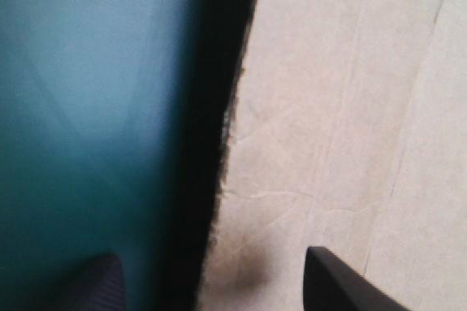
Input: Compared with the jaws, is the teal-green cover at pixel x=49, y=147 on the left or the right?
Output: Left.
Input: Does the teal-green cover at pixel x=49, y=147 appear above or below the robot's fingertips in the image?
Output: Above.
